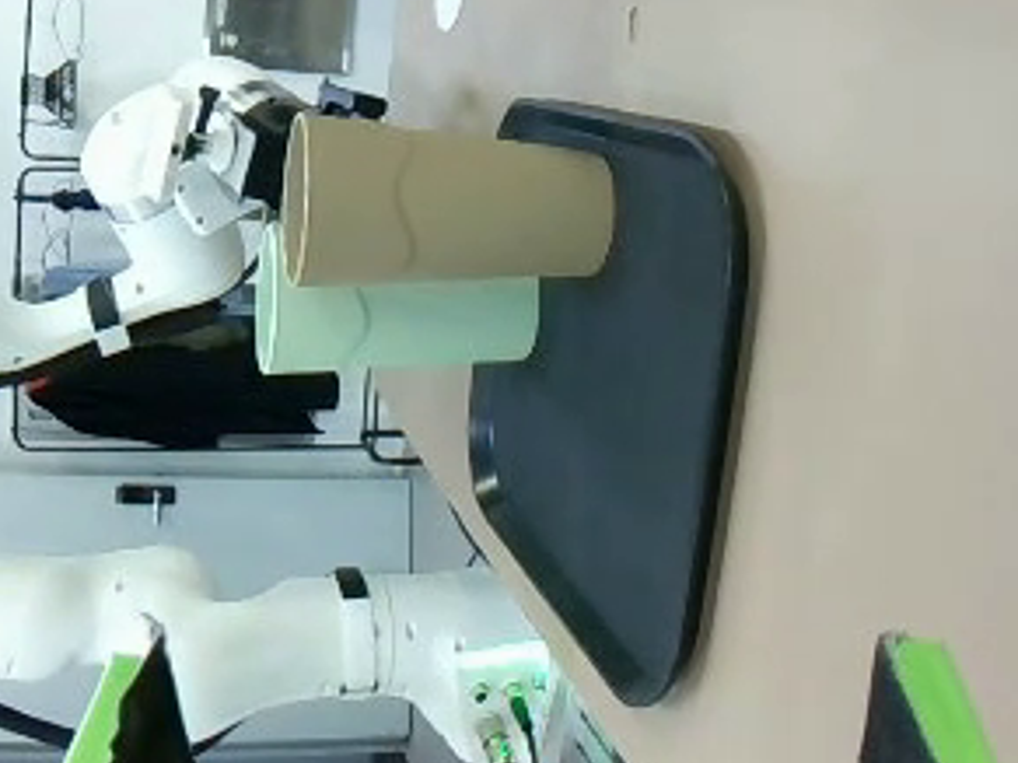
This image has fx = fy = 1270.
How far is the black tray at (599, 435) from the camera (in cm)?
64.1
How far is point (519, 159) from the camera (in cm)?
62.0
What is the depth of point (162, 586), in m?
1.046
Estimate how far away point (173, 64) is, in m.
4.147
